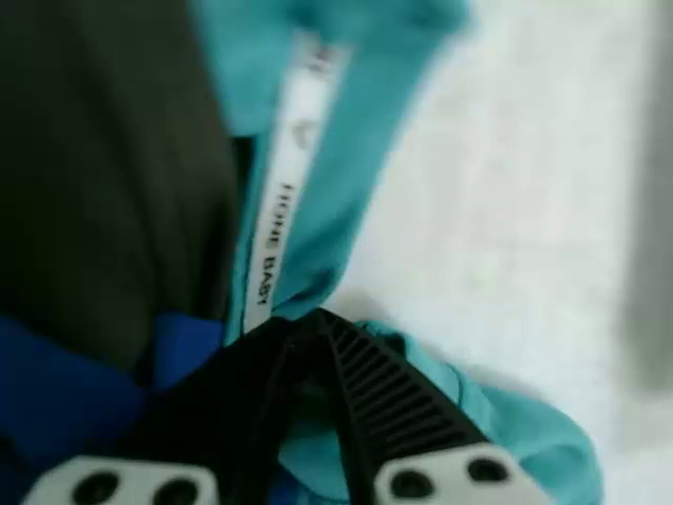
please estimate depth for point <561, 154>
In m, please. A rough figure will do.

0.10 m.

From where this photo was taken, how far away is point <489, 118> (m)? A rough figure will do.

0.10 m.

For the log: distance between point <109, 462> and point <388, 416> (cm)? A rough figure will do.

5 cm.

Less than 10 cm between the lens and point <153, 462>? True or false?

True.

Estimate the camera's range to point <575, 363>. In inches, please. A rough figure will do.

5 in.

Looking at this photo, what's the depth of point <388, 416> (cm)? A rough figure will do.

9 cm.

